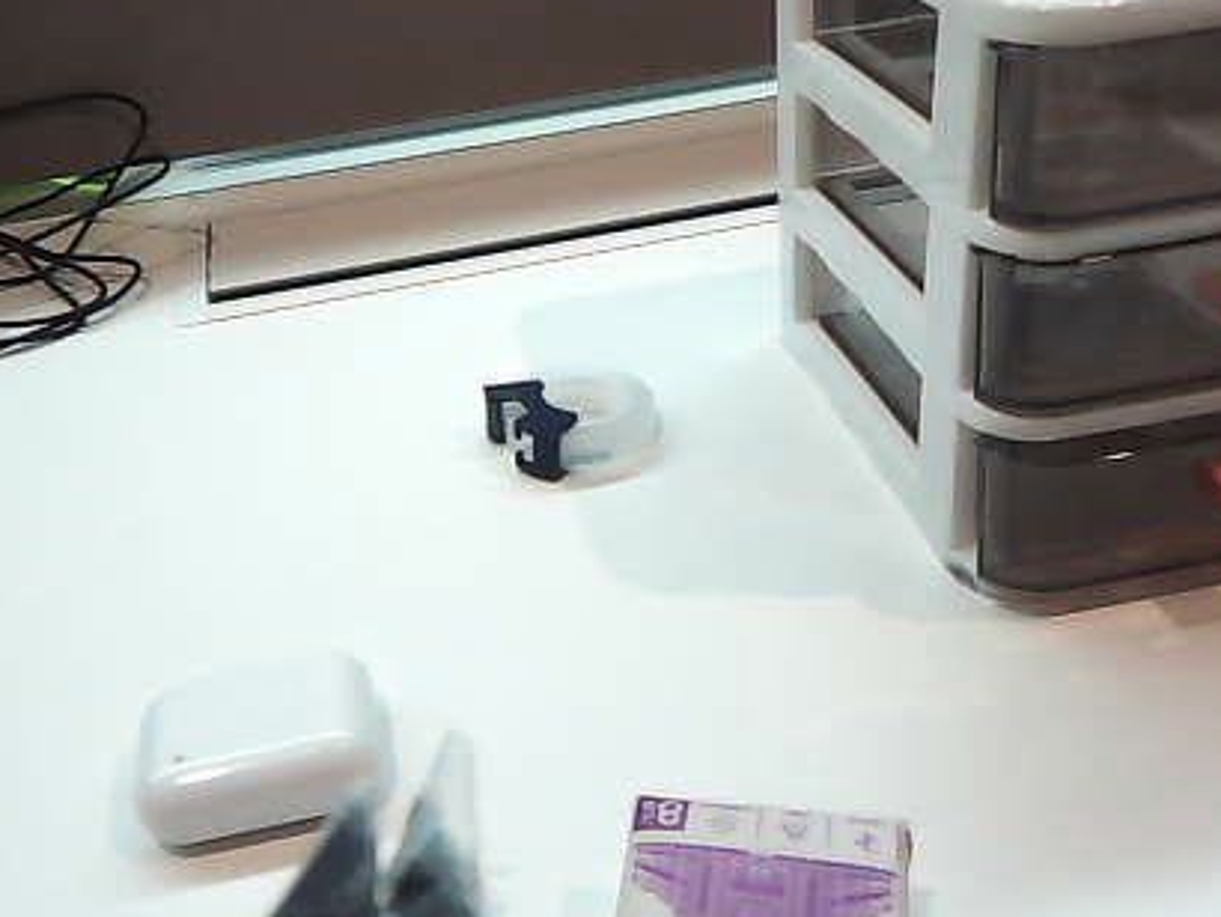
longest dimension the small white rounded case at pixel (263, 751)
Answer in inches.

Looks like 2.2 in.

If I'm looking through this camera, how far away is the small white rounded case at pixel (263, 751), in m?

Its depth is about 0.303 m.

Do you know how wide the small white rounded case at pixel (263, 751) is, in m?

Around 0.040 m, I'd say.

